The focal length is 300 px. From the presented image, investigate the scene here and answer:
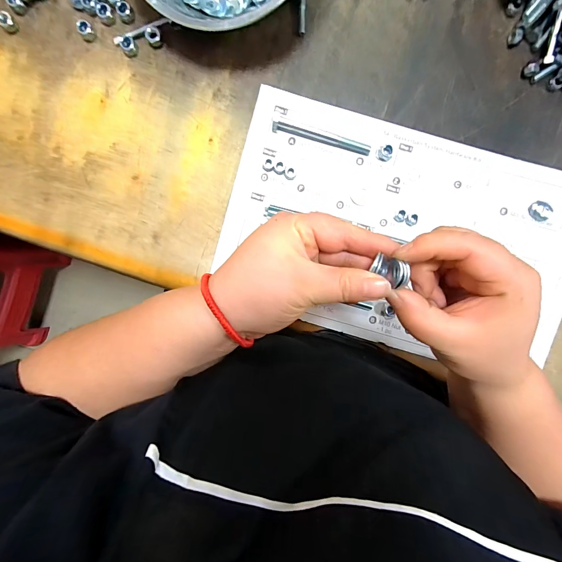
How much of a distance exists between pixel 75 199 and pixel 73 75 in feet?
0.440

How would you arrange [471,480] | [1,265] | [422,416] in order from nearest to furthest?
[471,480] < [422,416] < [1,265]

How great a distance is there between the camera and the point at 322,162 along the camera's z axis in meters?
0.331

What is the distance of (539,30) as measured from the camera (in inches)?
12.49

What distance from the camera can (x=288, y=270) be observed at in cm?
18.2

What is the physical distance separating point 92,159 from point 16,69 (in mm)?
124

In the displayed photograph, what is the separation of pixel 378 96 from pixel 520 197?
0.194 metres

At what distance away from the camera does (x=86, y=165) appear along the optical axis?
0.335 m

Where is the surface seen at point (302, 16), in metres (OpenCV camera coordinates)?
(0.023, -0.283, 0.316)

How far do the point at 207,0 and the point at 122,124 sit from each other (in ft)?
0.512

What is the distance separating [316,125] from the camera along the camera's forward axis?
32.6 centimetres

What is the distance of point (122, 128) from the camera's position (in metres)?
0.331

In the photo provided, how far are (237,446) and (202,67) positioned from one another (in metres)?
0.372

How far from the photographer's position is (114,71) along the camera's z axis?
1.068 feet

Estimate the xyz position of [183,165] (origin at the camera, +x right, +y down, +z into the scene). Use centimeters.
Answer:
(-11.1, -13.2, 33.7)

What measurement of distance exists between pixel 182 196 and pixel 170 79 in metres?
0.127

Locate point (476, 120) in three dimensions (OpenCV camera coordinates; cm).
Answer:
(22.2, -18.2, 33.4)

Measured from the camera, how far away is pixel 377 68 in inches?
12.80

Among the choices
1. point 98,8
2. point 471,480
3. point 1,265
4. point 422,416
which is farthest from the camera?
point 1,265

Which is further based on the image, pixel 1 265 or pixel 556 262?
pixel 1 265

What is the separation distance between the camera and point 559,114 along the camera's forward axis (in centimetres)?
33.3

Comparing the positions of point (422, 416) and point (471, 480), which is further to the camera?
point (422, 416)

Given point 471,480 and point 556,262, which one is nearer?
point 471,480
